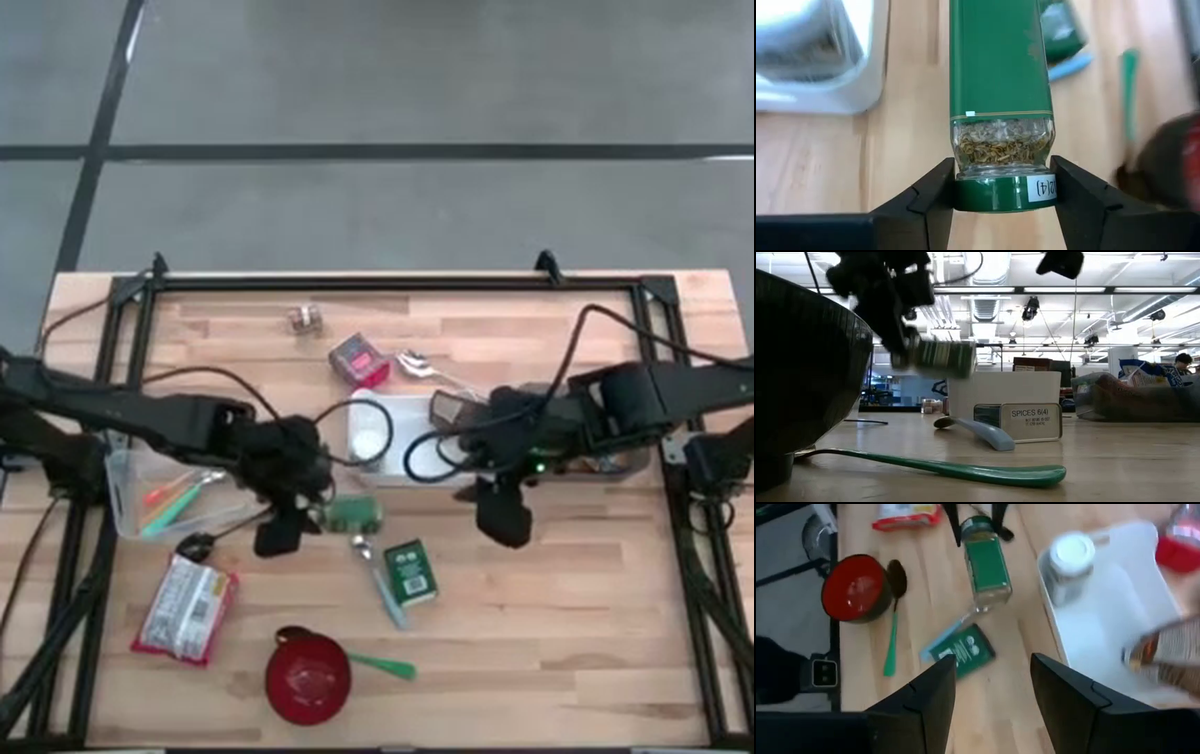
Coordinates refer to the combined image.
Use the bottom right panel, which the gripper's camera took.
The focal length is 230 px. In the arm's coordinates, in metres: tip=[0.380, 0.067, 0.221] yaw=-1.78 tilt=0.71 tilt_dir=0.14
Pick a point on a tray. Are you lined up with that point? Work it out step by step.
Tray: pixel (1103, 623)
Spot straight below the gripper: (1029, 686)
Gap right in the picture ≈ 0.106 m
Gap up in the picture ≈ 0.085 m
Picture right, in the arm's axes = (cos(yaw), sin(yaw)) = (cos(-1.78), sin(-1.78)) = (-0.208, -0.978)
Picture up, in the arm's axes = (-sin(yaw), cos(yaw)) = (0.978, -0.208)
Move = gap right × picture right + gap up × picture up = 0.106 × (-0.208, -0.978) + 0.085 × (0.978, -0.208) = (0.061, -0.121) m
Target = tip + move = (0.380, 0.067) + (0.061, -0.121) = (0.441, -0.054) m
Distance to move = √(0.061² + (-0.121)²) = 0.136 m
Lined up (within 0.02 m)? 0.136 ≥ 0.02, so no
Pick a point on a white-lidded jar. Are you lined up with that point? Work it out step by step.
White-lidded jar: pixel (1069, 563)
Spot straight below the gripper: (1029, 686)
Gap right in the picture ≈ 0.055 m
Gap up in the picture ≈ 0.119 m
Picture right, in the arm's axes = (cos(yaw), sin(yaw)) = (cos(-1.78), sin(-1.78)) = (-0.208, -0.978)
Picture up, in the arm's axes = (-sin(yaw), cos(yaw)) = (0.978, -0.208)
Move = gap right × picture right + gap up × picture up = 0.055 × (-0.208, -0.978) + 0.119 × (0.978, -0.208) = (0.105, -0.079) m
Target = tip + move = (0.380, 0.067) + (0.105, -0.079) = (0.485, -0.012) m
Distance to move = √(0.105² + (-0.079)²) = 0.131 m
Lined up (within 0.02 m)? 0.131 ≥ 0.02, so no
